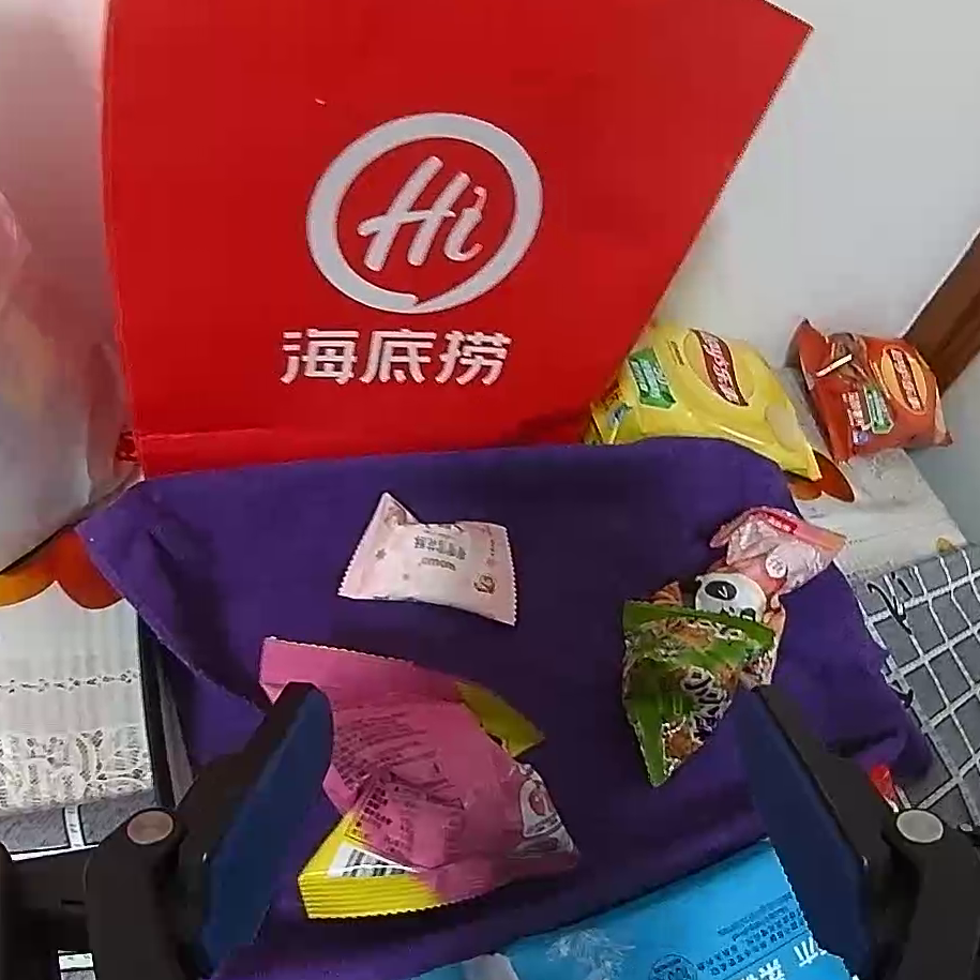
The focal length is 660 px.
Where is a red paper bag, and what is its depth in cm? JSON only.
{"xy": [423, 147], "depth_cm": 18.8}
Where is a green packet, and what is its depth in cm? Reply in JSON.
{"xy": [684, 659], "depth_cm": 26.2}
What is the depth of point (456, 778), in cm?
18.6
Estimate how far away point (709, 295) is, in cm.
45.7
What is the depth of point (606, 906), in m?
0.20
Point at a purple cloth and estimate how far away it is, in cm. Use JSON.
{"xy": [232, 557], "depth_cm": 26.6}
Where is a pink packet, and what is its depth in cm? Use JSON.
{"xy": [435, 562], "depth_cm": 29.1}
